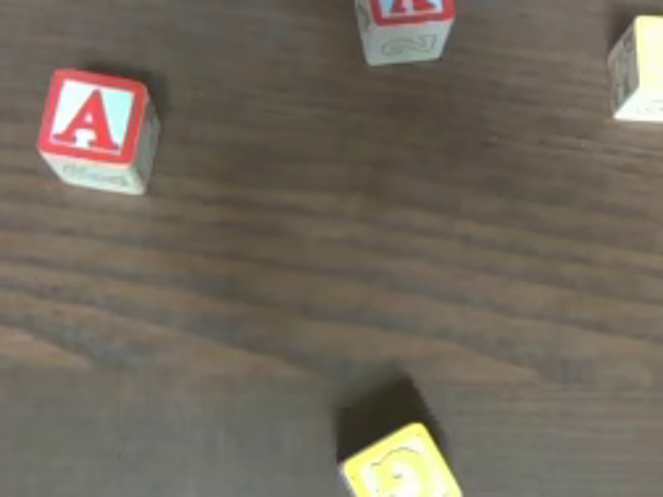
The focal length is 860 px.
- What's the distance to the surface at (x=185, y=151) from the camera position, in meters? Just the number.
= 0.328
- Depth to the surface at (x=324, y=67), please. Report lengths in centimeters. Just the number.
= 33.9
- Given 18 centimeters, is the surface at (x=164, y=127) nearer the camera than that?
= Nope
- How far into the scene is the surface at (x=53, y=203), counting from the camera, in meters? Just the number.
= 0.321
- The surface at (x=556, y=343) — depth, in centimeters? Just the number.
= 31.6
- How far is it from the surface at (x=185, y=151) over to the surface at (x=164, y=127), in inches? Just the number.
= 0.5
